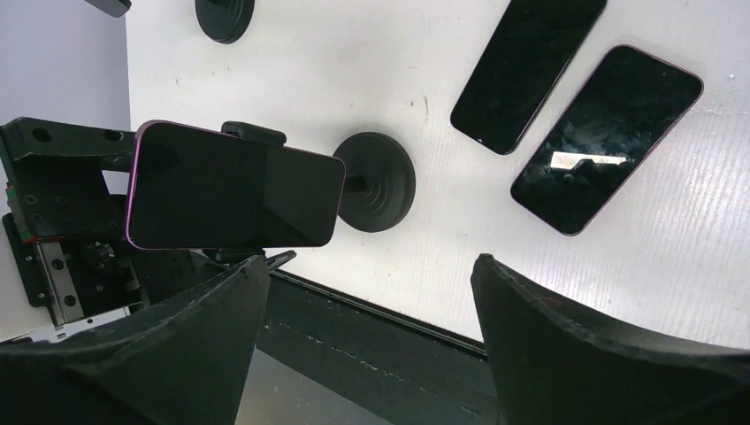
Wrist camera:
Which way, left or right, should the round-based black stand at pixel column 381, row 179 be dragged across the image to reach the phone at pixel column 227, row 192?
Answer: left
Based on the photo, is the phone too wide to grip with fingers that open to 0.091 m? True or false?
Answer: False.
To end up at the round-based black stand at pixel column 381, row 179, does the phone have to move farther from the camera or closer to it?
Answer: farther
